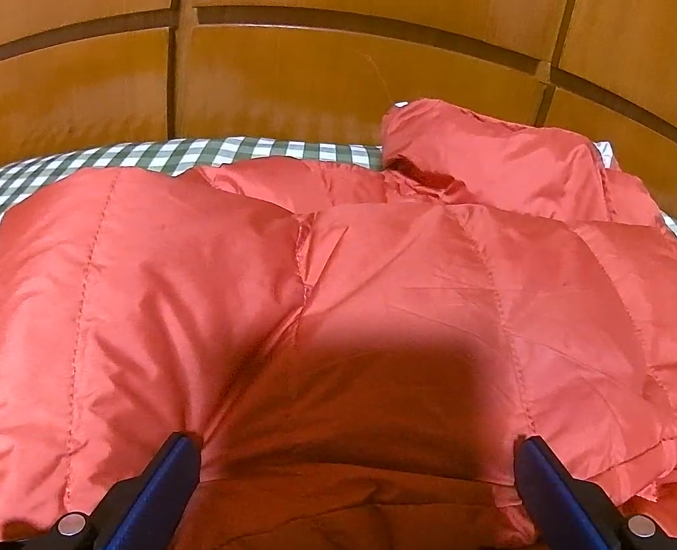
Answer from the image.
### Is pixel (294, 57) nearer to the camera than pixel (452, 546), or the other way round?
pixel (452, 546)

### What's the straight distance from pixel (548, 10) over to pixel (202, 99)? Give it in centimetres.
around 36.4cm

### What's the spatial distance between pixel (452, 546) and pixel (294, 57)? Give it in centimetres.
around 40.3cm

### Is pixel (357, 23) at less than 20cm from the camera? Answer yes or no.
no

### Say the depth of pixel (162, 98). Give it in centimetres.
around 35.0cm

